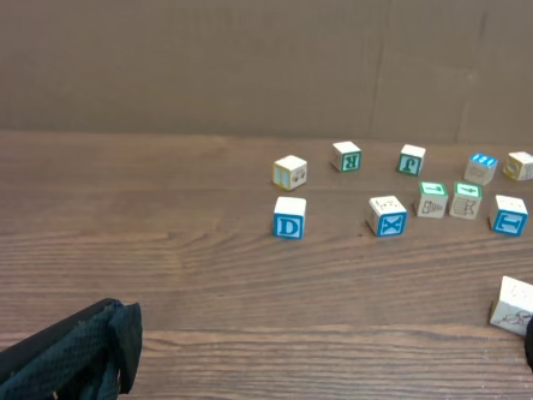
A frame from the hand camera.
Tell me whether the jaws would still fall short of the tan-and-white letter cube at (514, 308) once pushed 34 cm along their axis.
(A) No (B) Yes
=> A
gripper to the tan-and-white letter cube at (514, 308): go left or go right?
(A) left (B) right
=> B
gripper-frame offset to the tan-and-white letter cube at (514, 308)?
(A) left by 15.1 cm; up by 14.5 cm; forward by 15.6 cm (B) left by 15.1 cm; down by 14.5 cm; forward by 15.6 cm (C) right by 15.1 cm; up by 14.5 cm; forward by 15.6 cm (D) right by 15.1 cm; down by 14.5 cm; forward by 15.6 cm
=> D
